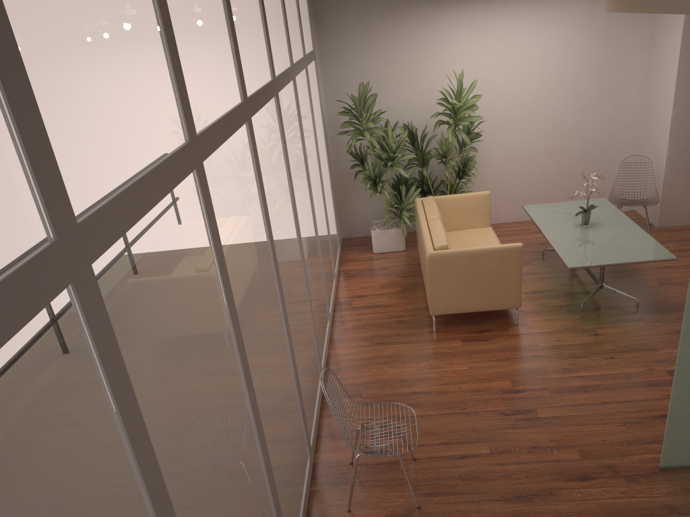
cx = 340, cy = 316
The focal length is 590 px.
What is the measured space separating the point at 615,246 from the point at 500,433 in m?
2.48

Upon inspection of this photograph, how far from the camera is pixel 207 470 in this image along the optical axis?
6.75 feet

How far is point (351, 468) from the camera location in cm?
416

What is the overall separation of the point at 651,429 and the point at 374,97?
4.68 metres

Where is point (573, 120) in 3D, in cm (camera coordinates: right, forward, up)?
(293, 750, 247)

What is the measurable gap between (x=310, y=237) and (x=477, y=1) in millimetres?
3981

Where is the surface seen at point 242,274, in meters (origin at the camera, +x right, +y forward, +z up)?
(-0.45, 2.76, 0.19)

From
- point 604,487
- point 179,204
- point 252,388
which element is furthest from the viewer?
point 604,487

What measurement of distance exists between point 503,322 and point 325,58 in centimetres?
399

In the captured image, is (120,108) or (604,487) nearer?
(120,108)

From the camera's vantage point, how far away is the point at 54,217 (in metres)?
1.24

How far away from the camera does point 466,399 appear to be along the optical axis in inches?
186

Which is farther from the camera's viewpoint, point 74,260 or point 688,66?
point 688,66

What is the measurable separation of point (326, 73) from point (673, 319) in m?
4.84

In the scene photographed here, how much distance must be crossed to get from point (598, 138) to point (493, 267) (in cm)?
341

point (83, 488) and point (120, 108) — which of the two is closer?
point (83, 488)

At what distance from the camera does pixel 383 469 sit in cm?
412

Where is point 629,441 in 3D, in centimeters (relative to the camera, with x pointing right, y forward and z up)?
(198, 407, -86)

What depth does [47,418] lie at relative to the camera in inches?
46.2

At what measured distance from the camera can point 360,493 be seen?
3939 millimetres

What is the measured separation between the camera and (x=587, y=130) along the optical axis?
7545 millimetres

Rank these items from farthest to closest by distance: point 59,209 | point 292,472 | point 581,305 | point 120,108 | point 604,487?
1. point 581,305
2. point 604,487
3. point 292,472
4. point 120,108
5. point 59,209

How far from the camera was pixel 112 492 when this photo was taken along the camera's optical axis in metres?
1.40
